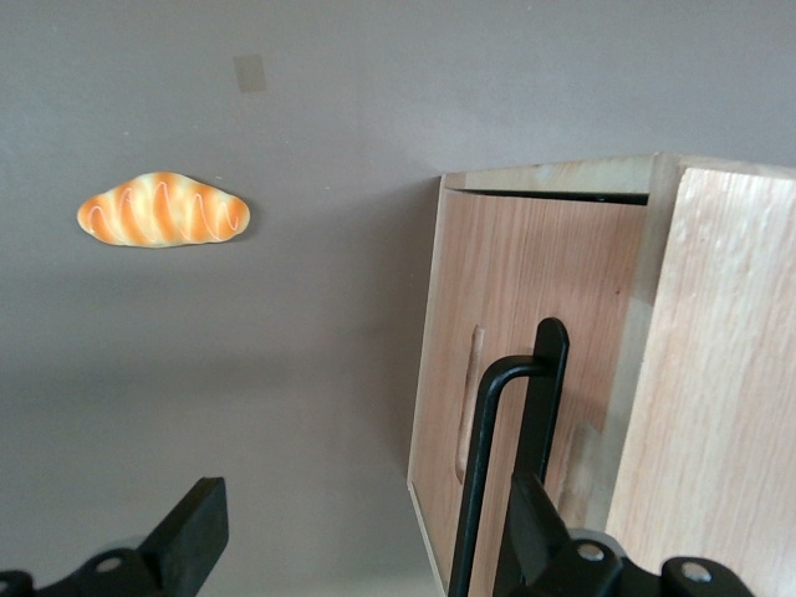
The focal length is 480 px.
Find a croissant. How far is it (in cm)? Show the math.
Location: (164, 212)
Opposite edges: (76, 217), (244, 202)
Apparent size = sqrt((244 - 76)^2 + (217 - 202)^2) = 169 px
Actual size: about 13.6 cm
Depth = focal length * actual size / apparent size = 480 * 13.6 / 169 = 38.6 cm
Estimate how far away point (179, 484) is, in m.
0.496
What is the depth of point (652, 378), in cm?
17.0
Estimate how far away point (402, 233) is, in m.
0.475
